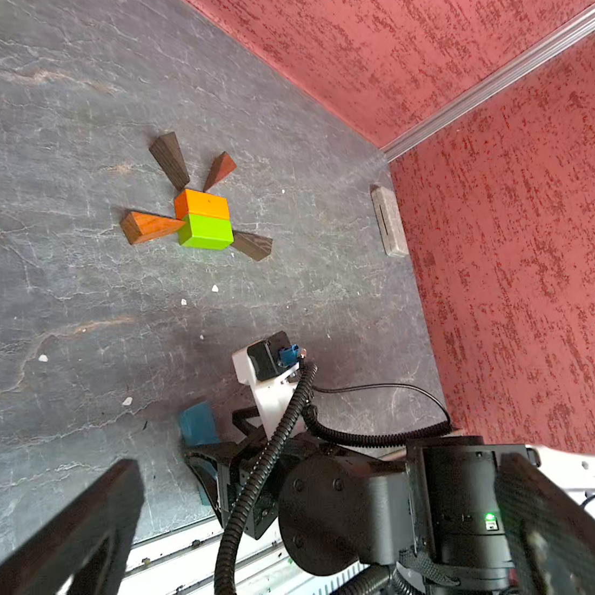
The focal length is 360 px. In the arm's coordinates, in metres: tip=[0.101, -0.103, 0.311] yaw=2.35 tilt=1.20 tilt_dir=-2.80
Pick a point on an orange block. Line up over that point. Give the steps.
Orange block: at (202, 204)
Spot straight below the gripper: (22, 492)
Offset right in the image: about 0.081 m
Offset up in the image: about 0.295 m
Image right, in the arm's axes = (cos(yaw), sin(yaw)) = (cos(2.35), sin(2.35)) = (-0.703, 0.711)
Image up, in the arm's axes = (-sin(yaw), cos(yaw)) = (-0.711, -0.703)
Move = offset right * image right + offset up * image up = 0.081 * (-0.703, 0.711) + 0.295 * (-0.711, -0.703) = (-0.267, -0.150) m
Target = tip + move = (0.101, -0.103) + (-0.267, -0.150) = (-0.166, -0.253) m
Distance to move = sqrt((-0.267)^2 + (-0.150)^2) = 0.306 m
Lined up already (within 0.02 m)? 0.306 >= 0.02, so no
